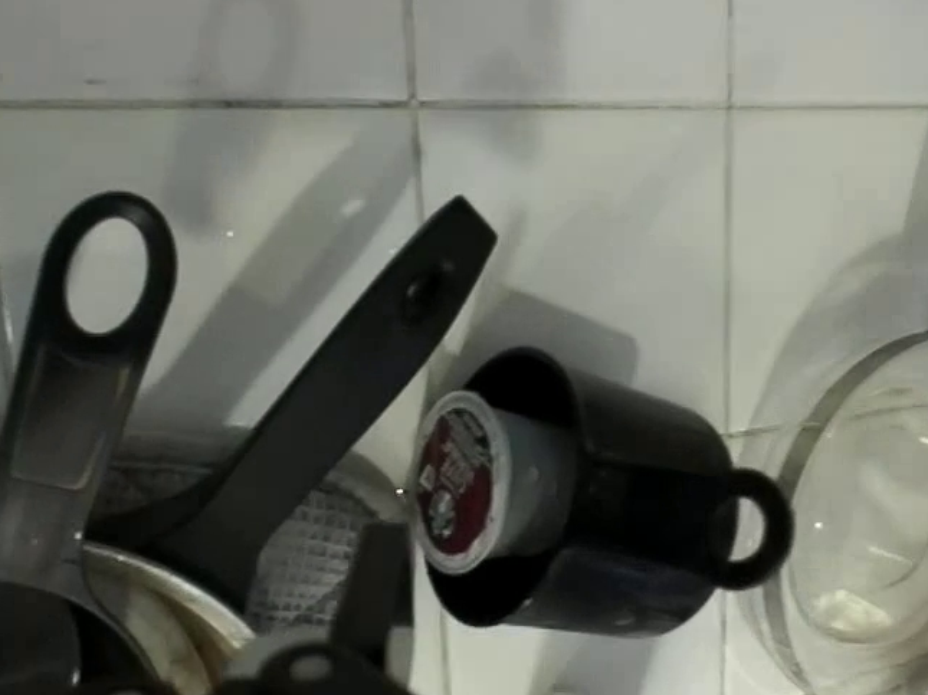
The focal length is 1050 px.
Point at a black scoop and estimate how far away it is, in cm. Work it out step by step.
Pixel: (642, 475)
Edge pixels: (589, 632), (645, 392)
Size in pixels = sqrt((645 - 589)^2 + (632 - 392)^2) = 246 px
Physical size ≈ 6.4 cm
Distance from the camera = focal length * physical size / size in pixels = 1050 * 6.4 / 246 = 27.3 cm
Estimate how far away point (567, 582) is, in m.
0.258
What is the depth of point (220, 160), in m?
0.273
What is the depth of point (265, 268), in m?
0.284
